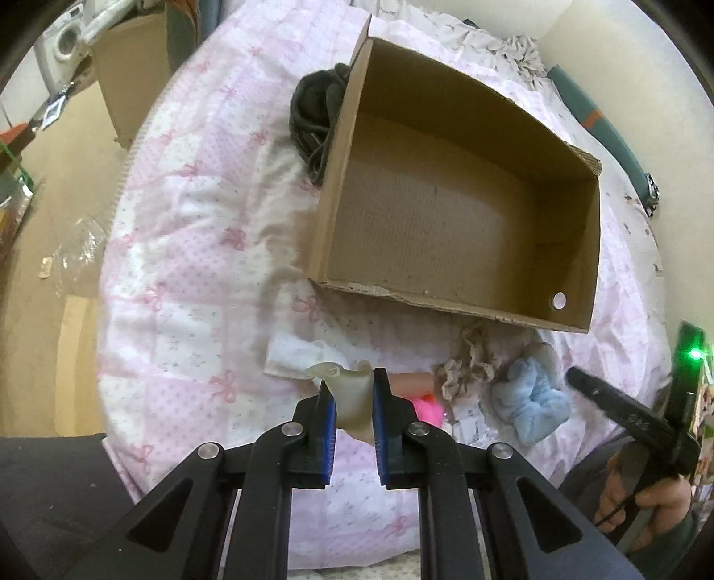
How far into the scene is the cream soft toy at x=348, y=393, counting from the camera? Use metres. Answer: 0.116 metres.
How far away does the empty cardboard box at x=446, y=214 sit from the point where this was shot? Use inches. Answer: It's about 10.2 inches away.
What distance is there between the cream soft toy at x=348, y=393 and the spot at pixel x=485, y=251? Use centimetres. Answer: Looks like 23.5 centimetres.
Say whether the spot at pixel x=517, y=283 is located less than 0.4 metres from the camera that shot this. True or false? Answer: true
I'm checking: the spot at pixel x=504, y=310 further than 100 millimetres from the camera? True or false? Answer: true
